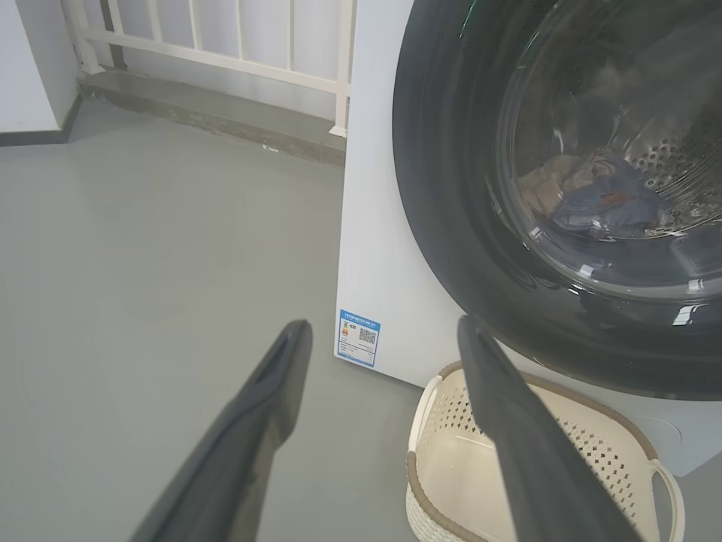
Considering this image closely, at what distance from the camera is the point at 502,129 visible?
1.078ft

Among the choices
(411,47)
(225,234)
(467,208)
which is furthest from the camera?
(225,234)

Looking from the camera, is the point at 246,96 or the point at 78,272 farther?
the point at 246,96

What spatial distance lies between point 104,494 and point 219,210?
2.072 feet

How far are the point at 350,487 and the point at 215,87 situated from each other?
1227mm

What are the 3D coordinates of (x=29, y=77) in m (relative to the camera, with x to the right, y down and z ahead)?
(-0.905, -0.527, 1.010)

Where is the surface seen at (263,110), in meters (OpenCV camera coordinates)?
(-0.310, -0.514, 1.182)

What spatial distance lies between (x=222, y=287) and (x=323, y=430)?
35.7cm

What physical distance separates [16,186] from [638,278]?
1.35 m

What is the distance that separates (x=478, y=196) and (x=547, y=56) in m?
0.13

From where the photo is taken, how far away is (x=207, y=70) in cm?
117.5

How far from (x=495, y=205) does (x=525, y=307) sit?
0.363ft

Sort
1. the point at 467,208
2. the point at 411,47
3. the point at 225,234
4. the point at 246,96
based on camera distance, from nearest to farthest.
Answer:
the point at 411,47 → the point at 467,208 → the point at 225,234 → the point at 246,96

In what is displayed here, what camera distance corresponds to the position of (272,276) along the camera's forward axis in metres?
0.78

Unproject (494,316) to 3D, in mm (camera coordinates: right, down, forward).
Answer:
(145, 50, 388)

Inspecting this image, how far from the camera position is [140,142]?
122.6 cm

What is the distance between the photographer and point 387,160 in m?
0.38

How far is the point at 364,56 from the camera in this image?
1.072ft

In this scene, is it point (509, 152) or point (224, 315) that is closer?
point (509, 152)

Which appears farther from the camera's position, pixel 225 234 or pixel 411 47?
pixel 225 234

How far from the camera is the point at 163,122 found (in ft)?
4.44

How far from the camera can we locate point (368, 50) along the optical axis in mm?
322

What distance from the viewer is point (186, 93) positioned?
1.21m
